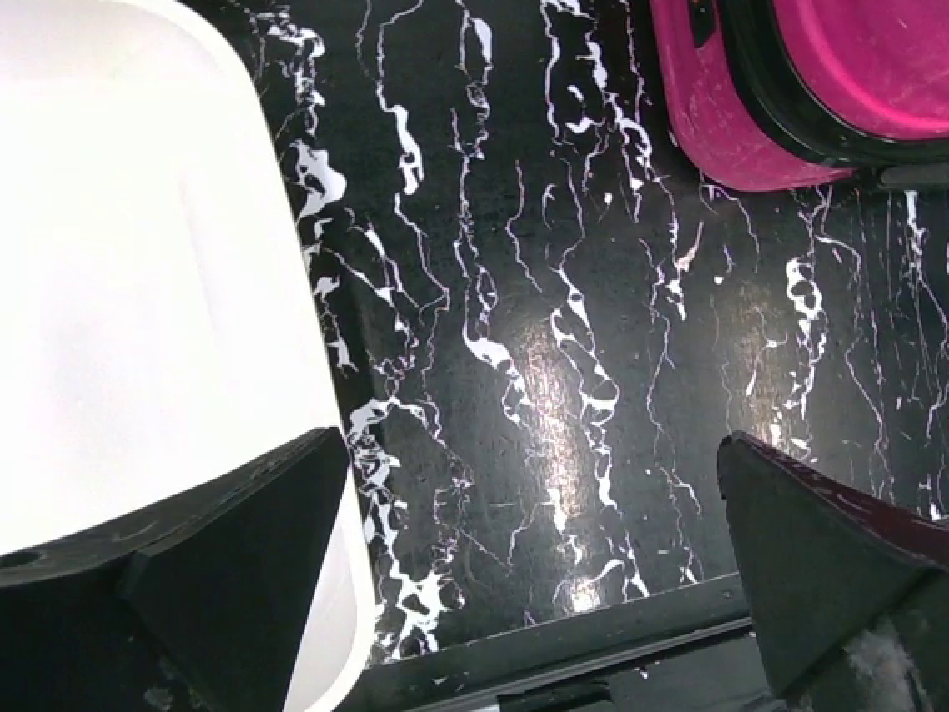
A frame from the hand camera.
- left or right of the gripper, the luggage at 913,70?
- Right, as far as I can tell.
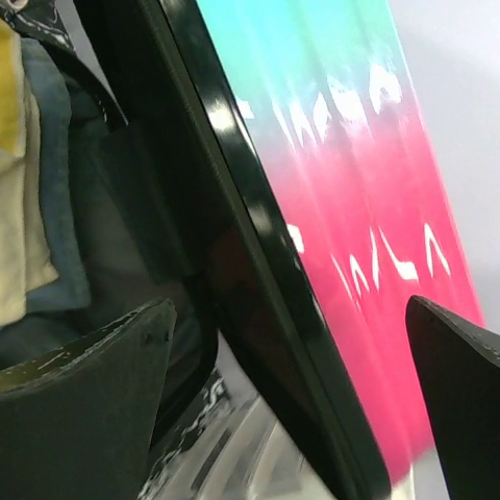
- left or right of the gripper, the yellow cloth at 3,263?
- Left, as far as I can tell.
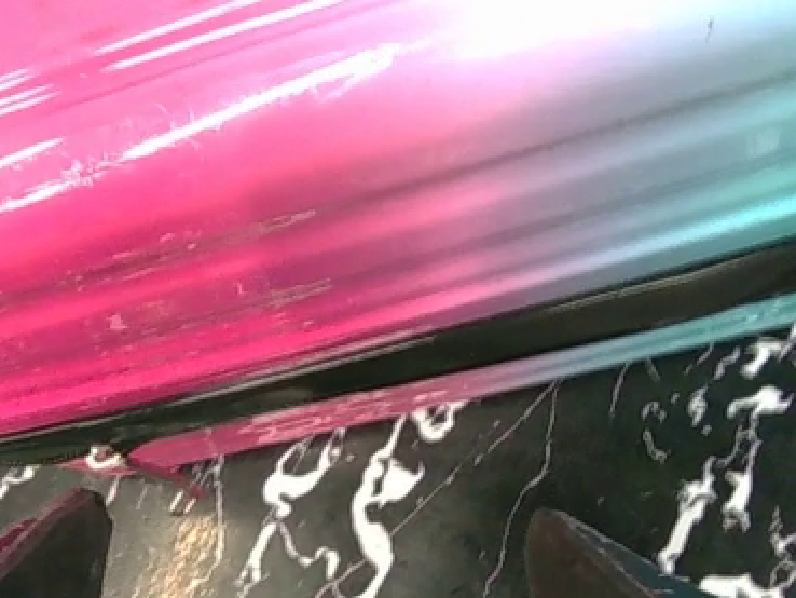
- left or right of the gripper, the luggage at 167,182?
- Left, as far as I can tell.
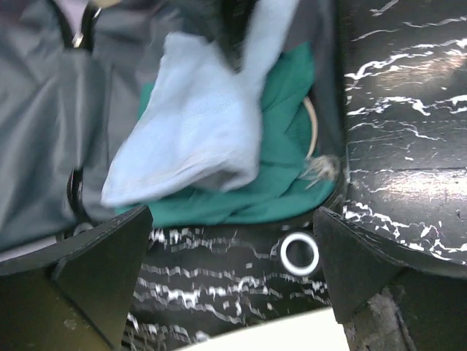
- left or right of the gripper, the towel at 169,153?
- Left, as far as I can tell.
